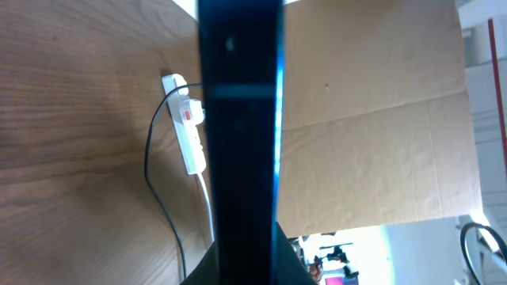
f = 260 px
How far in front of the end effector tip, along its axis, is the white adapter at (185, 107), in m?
about 0.410 meters
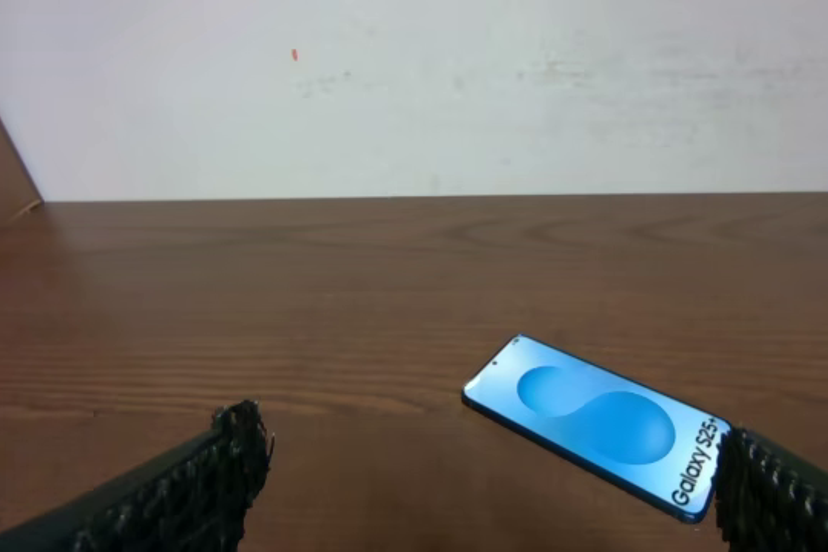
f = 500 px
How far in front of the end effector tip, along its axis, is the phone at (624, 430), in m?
about 0.159 meters
